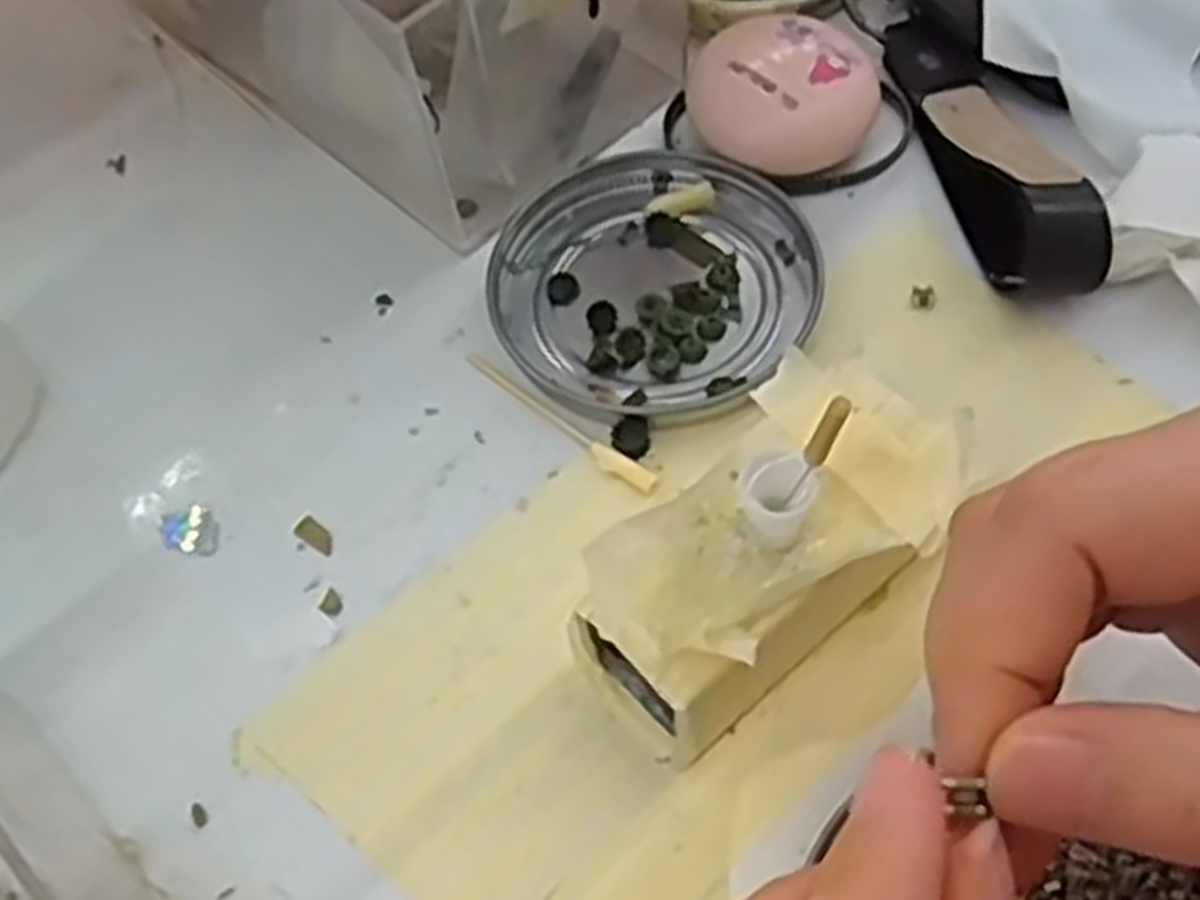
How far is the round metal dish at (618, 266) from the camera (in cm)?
29.9
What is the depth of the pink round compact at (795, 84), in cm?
31.7
